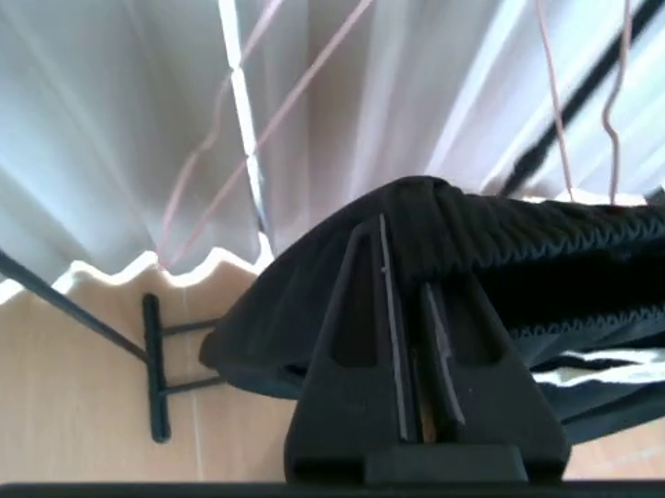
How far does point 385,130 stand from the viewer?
3.426 feet

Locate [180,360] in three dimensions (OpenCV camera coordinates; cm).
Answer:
(-42.0, 31.1, 129.1)

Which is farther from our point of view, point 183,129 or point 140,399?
point 140,399

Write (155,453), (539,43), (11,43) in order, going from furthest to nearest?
(155,453), (539,43), (11,43)

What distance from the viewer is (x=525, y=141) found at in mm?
1106

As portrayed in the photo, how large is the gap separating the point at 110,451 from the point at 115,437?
3.4 cm

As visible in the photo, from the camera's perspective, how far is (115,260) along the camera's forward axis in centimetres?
129.7

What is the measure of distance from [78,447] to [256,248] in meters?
0.677

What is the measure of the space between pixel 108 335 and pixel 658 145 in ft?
5.113

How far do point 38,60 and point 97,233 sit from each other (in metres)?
0.562

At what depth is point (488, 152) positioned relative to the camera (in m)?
1.149

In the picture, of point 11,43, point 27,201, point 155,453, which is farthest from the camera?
point 155,453

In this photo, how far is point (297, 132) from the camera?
3.037 feet

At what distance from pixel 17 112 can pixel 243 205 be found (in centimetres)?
46.5

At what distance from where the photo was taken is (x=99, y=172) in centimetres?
91.0

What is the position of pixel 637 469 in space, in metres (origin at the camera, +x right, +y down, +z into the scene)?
(0.883, 0.640, 1.234)

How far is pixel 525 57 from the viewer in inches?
33.70

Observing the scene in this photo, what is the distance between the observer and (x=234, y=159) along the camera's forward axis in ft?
3.031

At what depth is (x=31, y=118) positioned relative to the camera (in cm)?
75.4

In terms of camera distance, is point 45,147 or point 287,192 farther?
point 287,192

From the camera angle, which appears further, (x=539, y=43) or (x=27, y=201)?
(x=27, y=201)

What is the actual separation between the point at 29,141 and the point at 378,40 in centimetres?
61.3

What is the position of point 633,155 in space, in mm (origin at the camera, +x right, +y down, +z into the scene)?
(924, -288, 1317)
